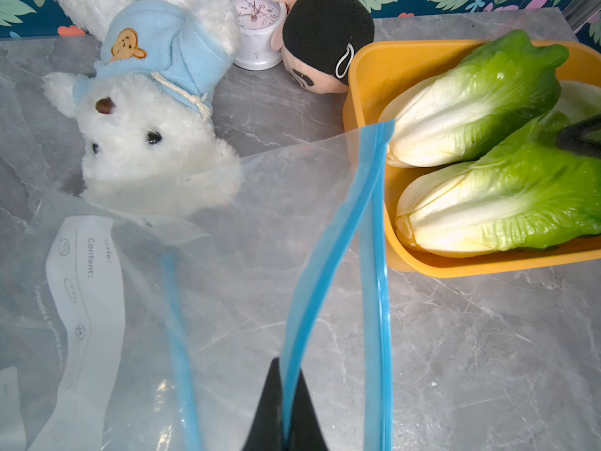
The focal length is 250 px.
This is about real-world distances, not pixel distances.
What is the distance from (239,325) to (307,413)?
0.198 meters

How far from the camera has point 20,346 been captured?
209mm

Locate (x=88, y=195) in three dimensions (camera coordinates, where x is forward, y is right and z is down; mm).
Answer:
(208, -182, -24)

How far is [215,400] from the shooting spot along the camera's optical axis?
0.750 feet

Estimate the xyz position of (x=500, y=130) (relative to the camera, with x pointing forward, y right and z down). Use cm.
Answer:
(27.7, 21.1, -9.4)

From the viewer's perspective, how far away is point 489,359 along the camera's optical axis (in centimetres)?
28.5

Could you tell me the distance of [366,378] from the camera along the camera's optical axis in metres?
0.258

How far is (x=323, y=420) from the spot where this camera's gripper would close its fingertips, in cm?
19.5

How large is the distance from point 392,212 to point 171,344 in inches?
10.76

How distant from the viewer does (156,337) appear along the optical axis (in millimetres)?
232

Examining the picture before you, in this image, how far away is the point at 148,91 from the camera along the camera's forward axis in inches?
7.84

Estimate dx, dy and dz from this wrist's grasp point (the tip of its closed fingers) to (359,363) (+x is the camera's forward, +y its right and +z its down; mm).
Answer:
(167, 65, 83)

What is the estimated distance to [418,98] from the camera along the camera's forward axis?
0.268 m

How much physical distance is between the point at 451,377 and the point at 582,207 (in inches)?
7.68

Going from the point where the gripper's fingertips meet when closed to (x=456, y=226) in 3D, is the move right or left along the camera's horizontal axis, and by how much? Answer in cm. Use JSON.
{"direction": "right", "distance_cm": 15.3}

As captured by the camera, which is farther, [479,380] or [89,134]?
[479,380]

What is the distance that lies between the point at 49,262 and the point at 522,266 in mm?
449

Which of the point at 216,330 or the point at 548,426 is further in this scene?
the point at 548,426

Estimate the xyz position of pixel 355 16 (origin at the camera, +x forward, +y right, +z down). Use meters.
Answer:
(0.272, 0.058, -0.208)

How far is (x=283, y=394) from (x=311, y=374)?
0.660 feet

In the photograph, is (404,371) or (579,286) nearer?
(404,371)

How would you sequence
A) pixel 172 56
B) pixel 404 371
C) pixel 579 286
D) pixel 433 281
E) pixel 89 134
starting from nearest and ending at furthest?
pixel 89 134
pixel 172 56
pixel 404 371
pixel 433 281
pixel 579 286

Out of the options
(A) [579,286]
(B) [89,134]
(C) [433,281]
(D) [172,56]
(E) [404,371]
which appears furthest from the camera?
(A) [579,286]

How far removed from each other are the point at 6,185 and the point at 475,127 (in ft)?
1.637

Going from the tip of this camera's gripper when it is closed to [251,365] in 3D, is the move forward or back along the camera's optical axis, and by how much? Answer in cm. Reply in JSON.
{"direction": "forward", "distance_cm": 14.7}

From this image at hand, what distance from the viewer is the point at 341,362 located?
25.9 cm

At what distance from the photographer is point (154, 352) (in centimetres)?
22.8
